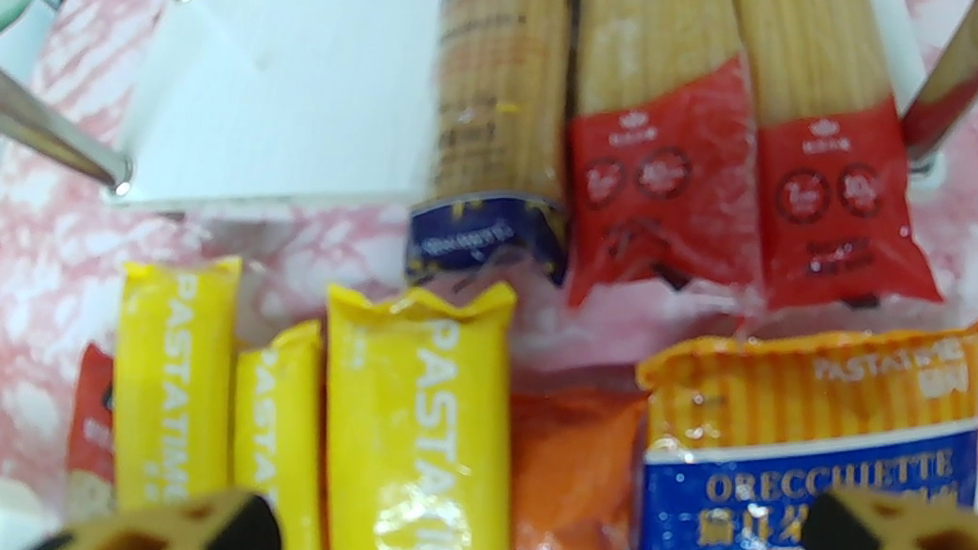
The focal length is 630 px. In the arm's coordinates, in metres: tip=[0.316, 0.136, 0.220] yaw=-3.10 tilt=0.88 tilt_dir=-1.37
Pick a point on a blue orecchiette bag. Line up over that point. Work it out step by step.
Blue orecchiette bag: pixel (804, 458)
Spot straight below the gripper: (626, 503)
Gap right in the picture ≈ 0.080 m
Gap up in the picture ≈ 0.014 m
Picture right, in the arm's axes = (cos(yaw), sin(yaw)) = (cos(-3.10), sin(-3.10)) = (-0.999, -0.042)
Picture up, in the arm's axes = (-sin(yaw), cos(yaw)) = (0.042, -0.999)
Move = gap right × picture right + gap up × picture up = 0.080 × (-0.999, -0.042) + 0.014 × (0.042, -0.999) = (-0.079, -0.017) m
Goal = tip + move = (0.316, 0.136) + (-0.079, -0.017) = (0.237, 0.119) m
Length of the move = √((-0.079)² + (-0.017)²) = 0.081 m
Already lined up (within 0.02 m)? 0.081 ≥ 0.02, so no
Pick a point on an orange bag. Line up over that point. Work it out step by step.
Orange bag: pixel (570, 524)
Spot straight below the gripper: (626, 503)
Gap right in the picture ≈ -0.023 m
Gap up in the picture ≈ -0.008 m
Picture right, in the arm's axes = (cos(yaw), sin(yaw)) = (cos(-3.10), sin(-3.10)) = (-0.999, -0.042)
Picture up, in the arm's axes = (-sin(yaw), cos(yaw)) = (0.042, -0.999)
Move = gap right × picture right + gap up × picture up = -0.023 × (-0.999, -0.042) + (-0.008) × (0.042, -0.999) = (0.023, 0.009) m
Goal = tip + move = (0.316, 0.136) + (0.023, 0.009) = (0.339, 0.145) m
Length of the move = √(0.023² + 0.009²) = 0.025 m
Already lined up (within 0.02 m)? 0.025 ≥ 0.02, so no
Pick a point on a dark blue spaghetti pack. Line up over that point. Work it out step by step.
Dark blue spaghetti pack: pixel (504, 64)
Spot straight below the gripper: (626, 503)
Gap right in the picture ≈ -0.037 m
Gap up in the picture ≈ 0.177 m
Picture right, in the arm's axes = (cos(yaw), sin(yaw)) = (cos(-3.10), sin(-3.10)) = (-0.999, -0.042)
Picture up, in the arm's axes = (-sin(yaw), cos(yaw)) = (0.042, -0.999)
Move = gap right × picture right + gap up × picture up = -0.037 × (-0.999, -0.042) + 0.177 × (0.042, -0.999) = (0.044, -0.175) m
Goal = tip + move = (0.316, 0.136) + (0.044, -0.175) = (0.360, -0.039) m
Length of the move = √(0.044² + (-0.175)²) = 0.180 m
Already lined up (within 0.02 m)? 0.180 ≥ 0.02, so no
